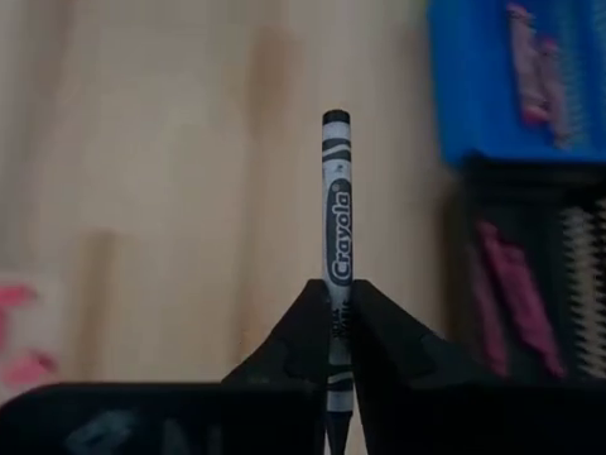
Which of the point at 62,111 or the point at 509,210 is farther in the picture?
the point at 509,210

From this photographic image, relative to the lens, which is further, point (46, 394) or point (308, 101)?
point (308, 101)

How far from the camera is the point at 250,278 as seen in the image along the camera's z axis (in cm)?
23.5

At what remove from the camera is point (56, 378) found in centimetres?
21.1

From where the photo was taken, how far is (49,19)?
0.796ft

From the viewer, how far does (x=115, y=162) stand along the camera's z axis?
235mm

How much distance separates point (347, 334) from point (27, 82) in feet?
0.805

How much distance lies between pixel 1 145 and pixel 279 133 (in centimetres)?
15.6

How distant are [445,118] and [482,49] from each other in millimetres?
72

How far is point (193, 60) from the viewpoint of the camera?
25.2 centimetres

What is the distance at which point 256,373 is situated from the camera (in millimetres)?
60

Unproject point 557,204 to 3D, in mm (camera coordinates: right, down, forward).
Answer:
(166, -15, 265)

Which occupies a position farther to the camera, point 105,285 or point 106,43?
point 106,43

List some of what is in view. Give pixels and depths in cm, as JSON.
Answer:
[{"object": "black tray", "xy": [561, 291], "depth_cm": 26.0}, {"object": "blue tray", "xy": [548, 76], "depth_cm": 27.9}, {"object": "grey crayon", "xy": [337, 216], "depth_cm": 10.1}]

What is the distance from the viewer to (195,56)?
0.828 ft

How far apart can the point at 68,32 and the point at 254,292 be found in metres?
0.190

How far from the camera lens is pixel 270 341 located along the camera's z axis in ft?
0.233

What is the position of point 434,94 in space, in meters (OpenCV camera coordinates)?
(0.088, -0.088, 0.271)
